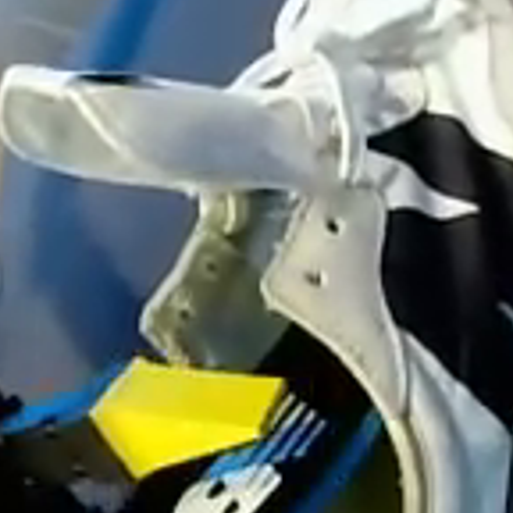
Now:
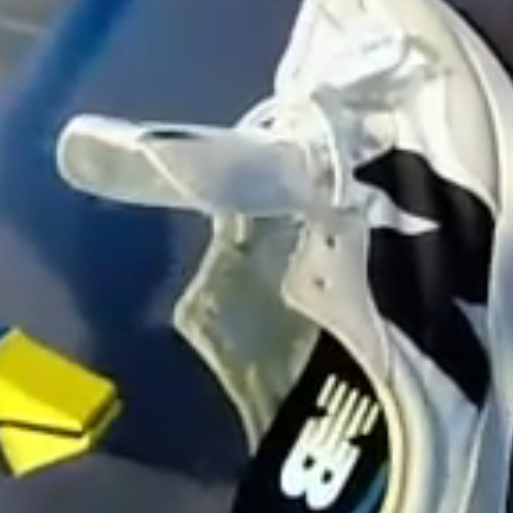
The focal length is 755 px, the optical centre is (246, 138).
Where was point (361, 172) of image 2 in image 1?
[378, 141]
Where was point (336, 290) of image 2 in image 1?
[335, 288]
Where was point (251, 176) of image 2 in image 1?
[221, 137]
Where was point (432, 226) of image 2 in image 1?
[471, 209]
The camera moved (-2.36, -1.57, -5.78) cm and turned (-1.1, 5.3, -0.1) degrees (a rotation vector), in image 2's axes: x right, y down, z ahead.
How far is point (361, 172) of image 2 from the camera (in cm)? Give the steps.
Match in image 1: (378, 141)
Lens distortion: small
Without the rotation = (378, 141) rotated by (1.1, -5.3, 0.1) degrees = (307, 127)
Disparity in x = 307 - 361 = -54 px
Pixels from centre = 307 - 246 = 61 px
Depth = (focal length * move right - pixels from centre * move ahead) / disparity = (755 * (-2.36) - 61 * (-5.78)) / (-54) = (-1781.8 - (-352.58)) / (-54) = -1429.22 / (-54) = 26.5 cm
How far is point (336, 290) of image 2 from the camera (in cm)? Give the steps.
Match in image 1: (335, 288)
Lens distortion: small
Without the rotation = (335, 288) rotated by (1.1, -5.3, 0.1) degrees = (264, 272)
Disparity in x = 264 - 336 = -72 px
Pixels from centre = 264 - 246 = 18 px
Depth = (focal length * move right - pixels from centre * move ahead) / disparity = (755 * (-2.36) - 18 * (-5.78)) / (-72) = (-1781.8 - (-104.04)) / (-72) = -1677.76 / (-72) = 23.3 cm
